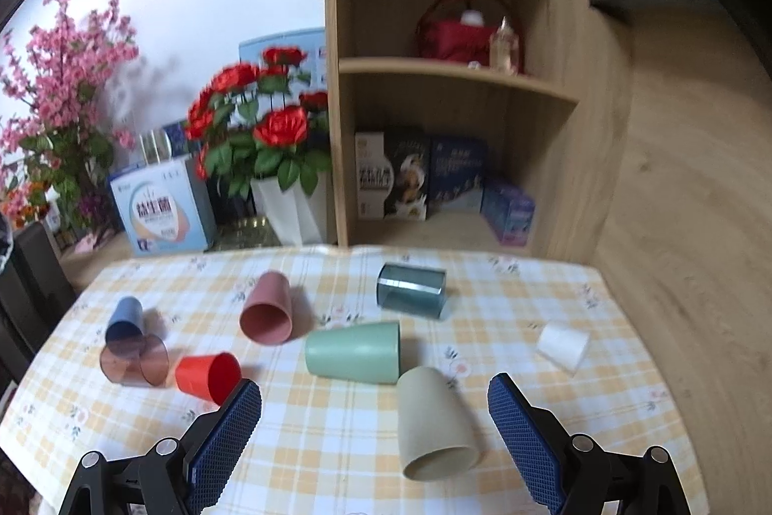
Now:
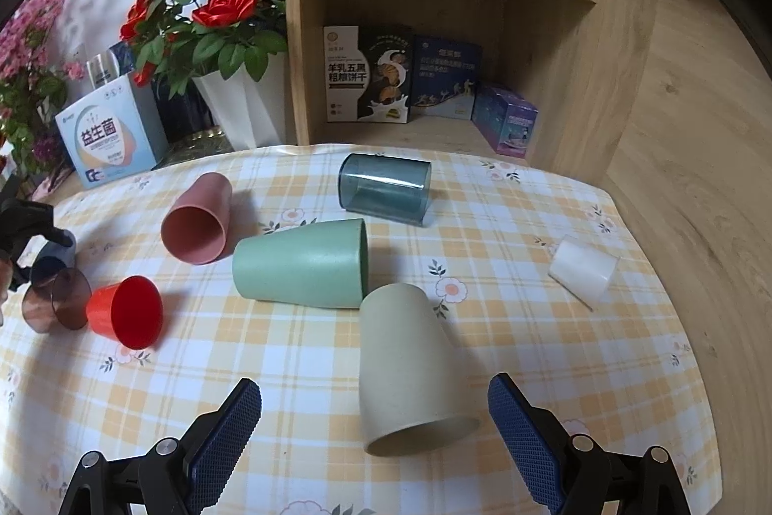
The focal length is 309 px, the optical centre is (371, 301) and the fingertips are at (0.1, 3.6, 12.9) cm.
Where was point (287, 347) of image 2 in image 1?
[344, 409]
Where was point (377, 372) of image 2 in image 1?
[410, 423]
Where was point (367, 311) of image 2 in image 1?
[401, 385]
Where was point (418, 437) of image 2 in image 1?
[437, 464]
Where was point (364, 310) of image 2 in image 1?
[400, 385]
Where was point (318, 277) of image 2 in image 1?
[368, 362]
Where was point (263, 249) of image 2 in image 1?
[328, 341]
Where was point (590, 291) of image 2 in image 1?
[568, 362]
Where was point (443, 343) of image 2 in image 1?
[454, 405]
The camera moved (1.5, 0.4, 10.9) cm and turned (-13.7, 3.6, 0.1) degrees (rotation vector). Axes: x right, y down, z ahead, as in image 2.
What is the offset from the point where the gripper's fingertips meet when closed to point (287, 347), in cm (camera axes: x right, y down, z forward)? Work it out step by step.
Match in image 1: (344, 409)
Lens distortion: small
Corrected for the turn = (344, 409) rotated by (13.7, -3.6, -0.1) degrees = (326, 332)
Parallax in x = 326 - 287 = 39 px
Pixels from centre = 326 - 371 = -45 px
Depth = (focal length * move right - pixels from centre * move ahead) / parallax = (309 * 1.5 - (-45) * 10.9) / 39 = (463.5 - (-490.5)) / 39 = 954 / 39 = 24.5 cm
Right of the camera ~ -6.9 cm
Down from the camera ~ 3.8 cm
Offset = (right, down, depth) - fingertips = (-6.9, 3.8, 24.5) - (0.1, 3.6, 12.9) = (-7.0, 0.2, 11.6) cm
Between the fingers? no
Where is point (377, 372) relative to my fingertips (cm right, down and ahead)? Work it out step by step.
Match in image 1: (410, 423)
Lens distortion: too large to triangulate
Depth by eye ~ 17.4 cm
Right of the camera = (x - centre x) * depth / focal length = (377 - 371) * 17.4 / 309 = 0.3 cm
Down from the camera = (y - centre y) * depth / focal length = (372 - 301) * 17.4 / 309 = 4.0 cm
Offset = (right, down, depth) - fingertips = (0.3, 4.0, 17.4) - (0.1, 3.6, 12.9) = (0.2, 0.4, 4.5) cm
Between the fingers? no
